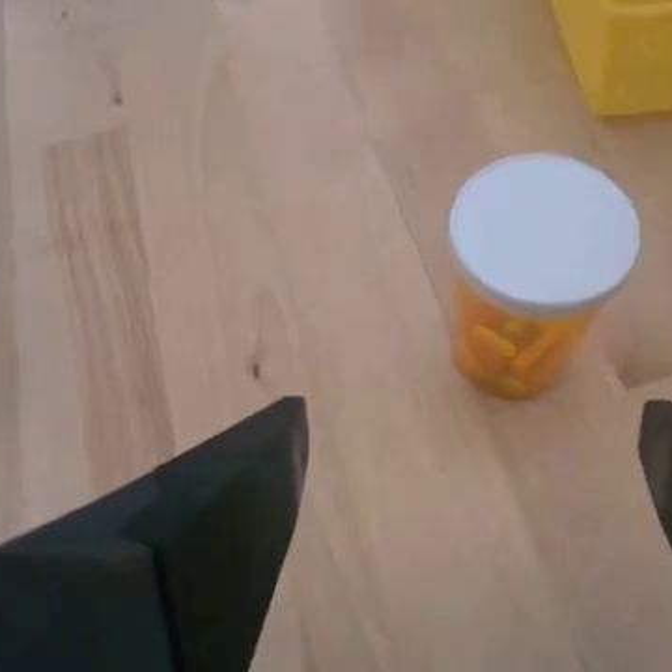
Q: will need to grip the pill bottle, how wide is it
Answer in cm. Just the number.
A: 4.1
Q: I'd like to know the distance between the pill bottle at [542, 215] and the yellow basket at [667, 55]. Answer in cm. Just the number.
A: 11.4
Q: Please tell me how long the pill bottle is. Answer in cm. Just the number.
A: 7.0
Q: Work out how far the yellow basket is from the camera's viewpoint. Answer in cm. Just the number.
A: 21.5
